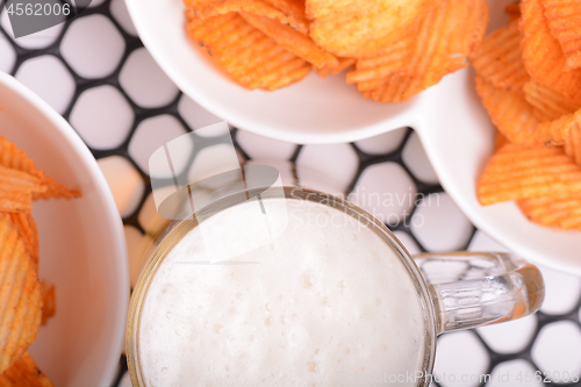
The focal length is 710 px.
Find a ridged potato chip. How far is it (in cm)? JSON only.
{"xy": [248, 52], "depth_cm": 22.6}
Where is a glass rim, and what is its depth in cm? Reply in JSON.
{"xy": [293, 194], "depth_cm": 20.6}
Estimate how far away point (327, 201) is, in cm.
20.5
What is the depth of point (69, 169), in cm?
21.1
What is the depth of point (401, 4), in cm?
21.6
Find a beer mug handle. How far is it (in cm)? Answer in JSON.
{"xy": [480, 288], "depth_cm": 21.4}
